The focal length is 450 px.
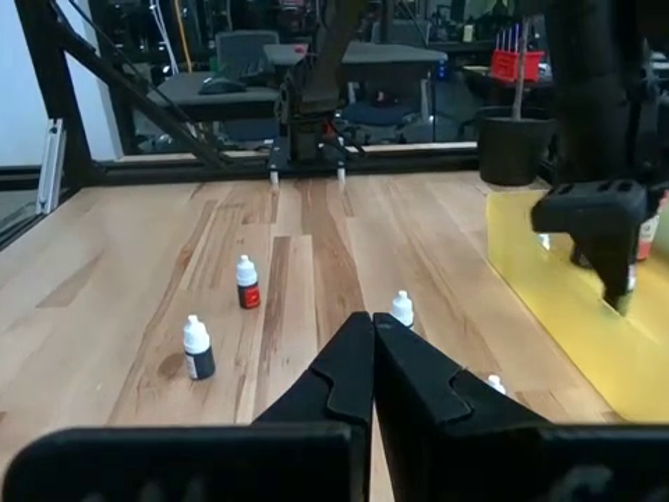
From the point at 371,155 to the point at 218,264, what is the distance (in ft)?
1.25

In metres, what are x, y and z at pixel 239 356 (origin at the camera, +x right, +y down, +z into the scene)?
(-0.074, 0.081, 0.348)

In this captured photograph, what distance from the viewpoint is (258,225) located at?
57.1cm

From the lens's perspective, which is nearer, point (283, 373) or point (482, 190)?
point (283, 373)

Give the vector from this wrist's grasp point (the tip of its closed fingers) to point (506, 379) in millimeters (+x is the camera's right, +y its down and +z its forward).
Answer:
(112, 71, 209)

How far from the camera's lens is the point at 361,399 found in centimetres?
6.5

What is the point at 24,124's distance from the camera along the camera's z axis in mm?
2038

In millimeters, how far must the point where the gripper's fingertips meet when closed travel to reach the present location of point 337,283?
328

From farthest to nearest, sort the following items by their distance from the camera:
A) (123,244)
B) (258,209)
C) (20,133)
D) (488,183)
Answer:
1. (20,133)
2. (488,183)
3. (258,209)
4. (123,244)

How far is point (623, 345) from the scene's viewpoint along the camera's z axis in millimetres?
272

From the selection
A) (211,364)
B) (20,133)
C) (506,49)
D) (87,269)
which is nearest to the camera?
(211,364)

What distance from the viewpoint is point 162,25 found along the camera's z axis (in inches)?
117.46

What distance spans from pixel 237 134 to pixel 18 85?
1.55 m

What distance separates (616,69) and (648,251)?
0.28 metres

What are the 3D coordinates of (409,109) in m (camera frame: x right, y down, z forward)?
(0.460, -0.875, 2.816)

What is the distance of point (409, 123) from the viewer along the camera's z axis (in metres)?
2.82

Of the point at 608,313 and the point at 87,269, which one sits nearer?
the point at 608,313

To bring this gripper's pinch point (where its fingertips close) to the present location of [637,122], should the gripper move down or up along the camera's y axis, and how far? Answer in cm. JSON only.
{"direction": "up", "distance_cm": 9.9}

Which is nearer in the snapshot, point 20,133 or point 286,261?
point 286,261

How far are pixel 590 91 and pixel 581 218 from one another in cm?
8.7

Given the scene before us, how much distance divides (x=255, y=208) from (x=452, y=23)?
9.627 feet

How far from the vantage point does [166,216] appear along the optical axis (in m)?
0.60

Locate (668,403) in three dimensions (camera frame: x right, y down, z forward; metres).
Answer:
(0.196, 0.089, 0.266)

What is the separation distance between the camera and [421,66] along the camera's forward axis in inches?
48.58

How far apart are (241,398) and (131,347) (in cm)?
11.3

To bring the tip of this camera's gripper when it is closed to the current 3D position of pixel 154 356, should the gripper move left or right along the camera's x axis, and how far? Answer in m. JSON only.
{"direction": "left", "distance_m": 0.149}

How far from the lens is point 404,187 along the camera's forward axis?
68.0 centimetres
